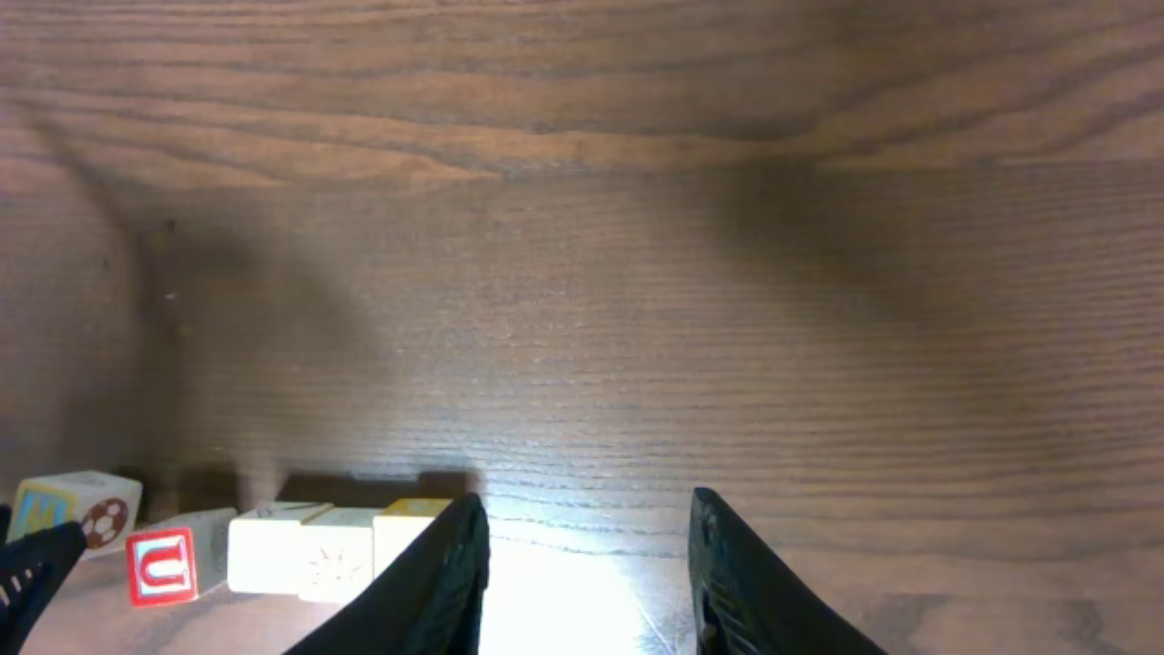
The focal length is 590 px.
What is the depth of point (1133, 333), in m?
0.241
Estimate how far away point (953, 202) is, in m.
0.250
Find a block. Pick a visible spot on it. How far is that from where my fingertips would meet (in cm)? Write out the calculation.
Where the fingertips would meet: at (575, 541), depth: about 9.5 cm
Block: at (175, 552), depth: about 23.9 cm
Forward = object depth - fingertip depth = 23.9 - 9.5 = 14.4 cm
Right of the fingertips: about -16.4 cm
Down from the fingertips: about 5.8 cm
Distance = sqrt(forward^2 + right^2 + down^2) = sqrt(14.4^2 + (-16.4)^2 + 5.8^2) = 22.6 cm
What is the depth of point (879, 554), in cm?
24.6
